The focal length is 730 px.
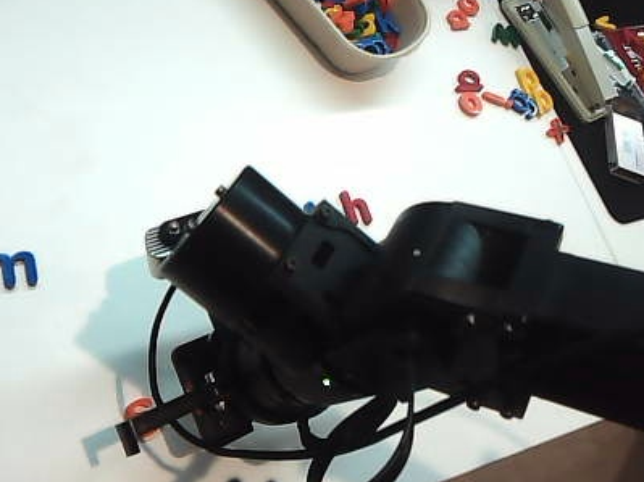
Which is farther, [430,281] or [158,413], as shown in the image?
[158,413]

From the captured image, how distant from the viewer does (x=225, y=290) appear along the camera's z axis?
292mm

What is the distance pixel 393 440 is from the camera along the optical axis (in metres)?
0.528

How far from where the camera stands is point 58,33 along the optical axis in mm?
557

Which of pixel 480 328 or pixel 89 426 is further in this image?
pixel 89 426

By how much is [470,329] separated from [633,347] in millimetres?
50

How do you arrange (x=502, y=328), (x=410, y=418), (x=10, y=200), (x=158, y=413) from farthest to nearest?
(x=10, y=200) > (x=158, y=413) > (x=410, y=418) > (x=502, y=328)

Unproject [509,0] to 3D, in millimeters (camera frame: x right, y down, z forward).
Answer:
(201, -258, 779)

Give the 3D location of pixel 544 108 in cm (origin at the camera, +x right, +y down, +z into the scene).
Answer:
(22.6, -13.5, 74.1)

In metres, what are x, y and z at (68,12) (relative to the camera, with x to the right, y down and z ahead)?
(-0.198, -0.179, 0.568)

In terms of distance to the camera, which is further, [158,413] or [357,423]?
[158,413]

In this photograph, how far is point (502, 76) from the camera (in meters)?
0.740

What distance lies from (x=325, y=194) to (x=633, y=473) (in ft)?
3.949

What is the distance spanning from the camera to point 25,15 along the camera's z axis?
55.1cm

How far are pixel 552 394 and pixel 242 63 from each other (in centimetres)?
44.6

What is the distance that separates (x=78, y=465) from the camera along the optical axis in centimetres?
44.3

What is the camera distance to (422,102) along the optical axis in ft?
2.232

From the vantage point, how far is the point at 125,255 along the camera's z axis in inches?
19.96

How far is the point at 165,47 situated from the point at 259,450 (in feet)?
1.072

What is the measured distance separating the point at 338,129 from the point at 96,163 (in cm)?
20.7

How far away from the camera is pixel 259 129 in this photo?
0.594 metres

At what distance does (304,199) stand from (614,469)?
118.0 cm

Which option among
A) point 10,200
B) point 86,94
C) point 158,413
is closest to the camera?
point 158,413
